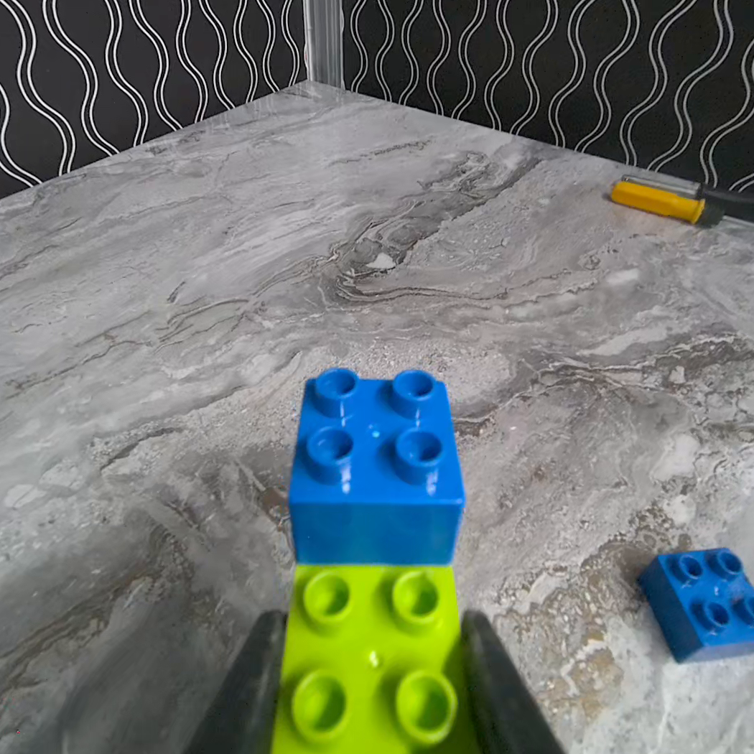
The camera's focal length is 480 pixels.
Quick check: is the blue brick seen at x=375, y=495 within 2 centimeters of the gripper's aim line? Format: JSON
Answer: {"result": false}
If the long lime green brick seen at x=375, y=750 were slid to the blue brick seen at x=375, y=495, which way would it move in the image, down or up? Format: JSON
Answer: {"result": "up"}
